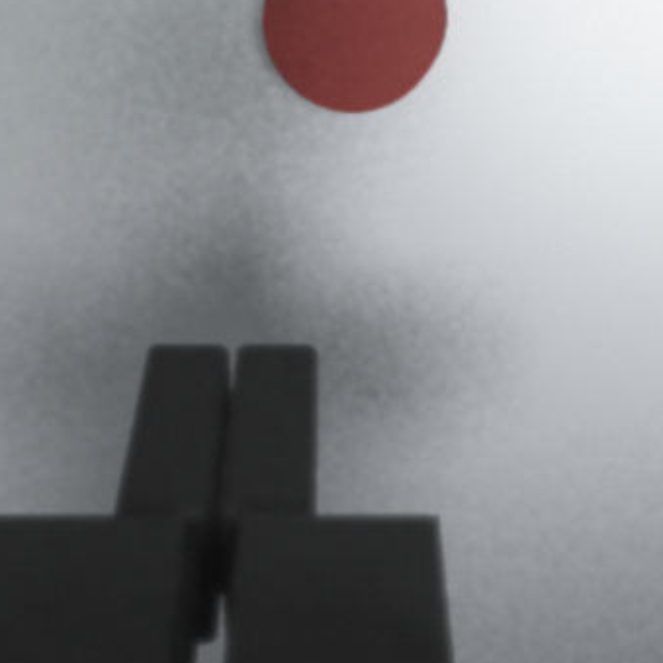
lateral correction for the cylinder at pixel (354,20):
Right
pixel (65,507) left or right of hand:
Left
forward fingertip travel left to the cylinder at pixel (354,20):
99 millimeters
end effector approach distance pixel (65,507):
90 millimeters
